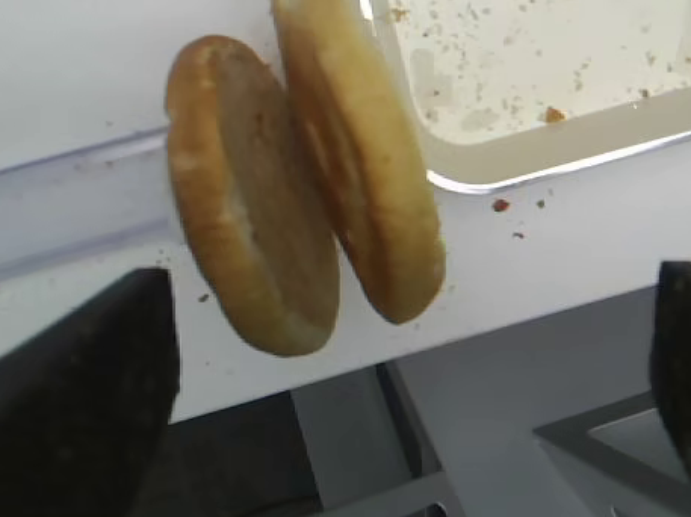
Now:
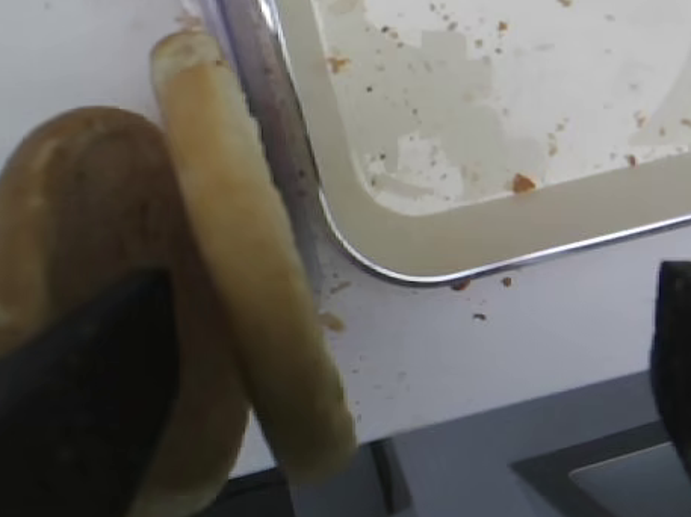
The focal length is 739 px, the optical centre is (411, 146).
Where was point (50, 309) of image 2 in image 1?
[224, 159]
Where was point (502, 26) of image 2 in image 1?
out of view
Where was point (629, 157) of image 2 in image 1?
[643, 91]
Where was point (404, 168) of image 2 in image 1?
[455, 103]
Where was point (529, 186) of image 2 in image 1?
[560, 117]
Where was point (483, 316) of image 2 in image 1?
[521, 235]
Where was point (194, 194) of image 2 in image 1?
[333, 67]
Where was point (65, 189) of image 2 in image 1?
[224, 78]
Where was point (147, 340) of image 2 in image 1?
on the gripper
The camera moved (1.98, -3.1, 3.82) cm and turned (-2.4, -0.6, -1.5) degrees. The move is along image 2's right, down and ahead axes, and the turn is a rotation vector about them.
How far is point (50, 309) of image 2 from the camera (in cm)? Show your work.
In image 1: (224, 159)
Lens distortion: small
With the camera's turn undone = (224, 159) rotated by (2.4, 0.6, 1.5) degrees = (232, 123)
Disparity in y = 123 - 309 = -186 px
Pixels from centre = 123 - 146 = -23 px
Depth = (focal length * move down - pixels from centre * move ahead) / disparity = (739 * (-3.1) - (-23) * 3.82) / (-186) = (-2290.9 - (-87.86)) / (-186) = -2203.04 / (-186) = 11.8 cm
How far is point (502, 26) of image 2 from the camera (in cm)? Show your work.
In image 1: out of view, so can't triangulate
Depth: about 20.3 cm
